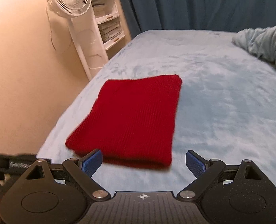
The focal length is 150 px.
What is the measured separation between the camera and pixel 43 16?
0.716m

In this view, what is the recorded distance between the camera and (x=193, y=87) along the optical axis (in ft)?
1.656

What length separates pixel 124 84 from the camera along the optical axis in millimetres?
494

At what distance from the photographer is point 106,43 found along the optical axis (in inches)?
43.98

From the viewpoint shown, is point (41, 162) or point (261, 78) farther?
point (261, 78)

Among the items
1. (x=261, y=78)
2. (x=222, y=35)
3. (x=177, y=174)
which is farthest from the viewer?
(x=222, y=35)

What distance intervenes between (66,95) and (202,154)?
1.064 metres

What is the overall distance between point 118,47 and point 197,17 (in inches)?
31.69

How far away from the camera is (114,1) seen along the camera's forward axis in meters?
1.147

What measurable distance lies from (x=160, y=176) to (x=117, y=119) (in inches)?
7.10

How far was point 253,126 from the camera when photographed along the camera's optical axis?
32.6 centimetres

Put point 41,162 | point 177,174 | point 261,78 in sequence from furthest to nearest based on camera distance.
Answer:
point 261,78, point 177,174, point 41,162

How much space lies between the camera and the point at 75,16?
0.688 m

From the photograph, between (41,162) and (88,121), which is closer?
(41,162)

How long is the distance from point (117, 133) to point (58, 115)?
851 mm

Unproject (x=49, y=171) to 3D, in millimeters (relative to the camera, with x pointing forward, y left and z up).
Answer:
(70, 52, -34)

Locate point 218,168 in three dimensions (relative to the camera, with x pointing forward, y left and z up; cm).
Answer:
(7.5, -4.9, -3.4)

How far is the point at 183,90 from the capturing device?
504 millimetres

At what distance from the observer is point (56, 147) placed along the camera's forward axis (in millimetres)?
408

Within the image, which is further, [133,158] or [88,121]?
[88,121]

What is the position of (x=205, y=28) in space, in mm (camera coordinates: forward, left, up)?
(1127, -621, 797)

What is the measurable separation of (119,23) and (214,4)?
928 mm

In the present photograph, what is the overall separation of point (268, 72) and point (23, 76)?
4.490 ft
